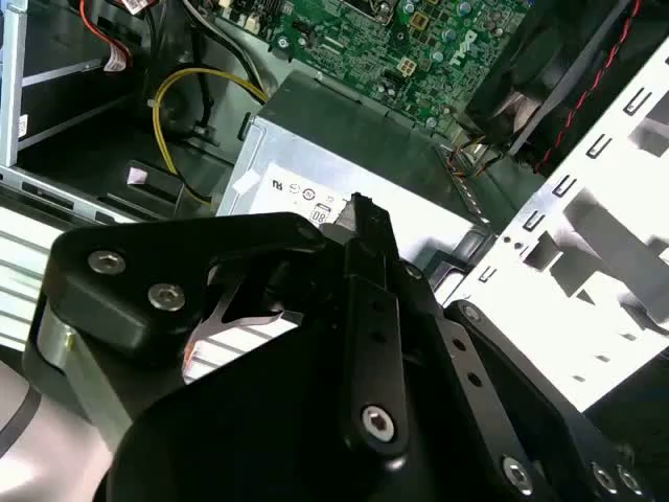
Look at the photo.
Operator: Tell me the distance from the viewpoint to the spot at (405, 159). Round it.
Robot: 10in
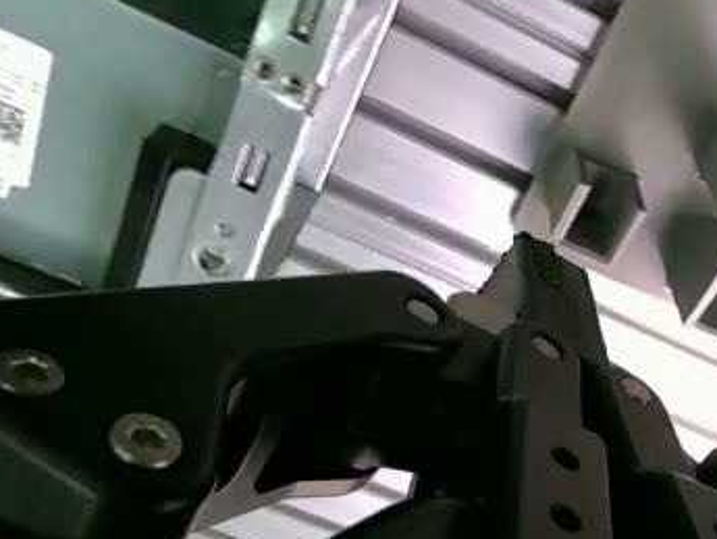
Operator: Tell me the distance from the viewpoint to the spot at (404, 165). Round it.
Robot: 15in
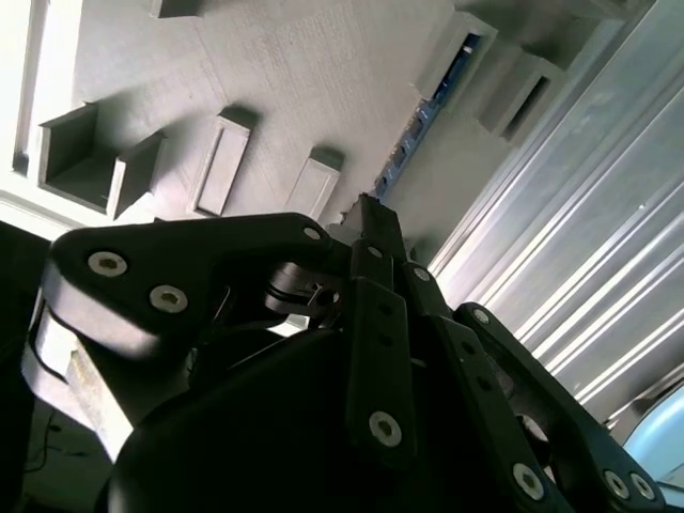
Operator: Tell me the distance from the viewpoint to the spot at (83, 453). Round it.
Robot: 63in
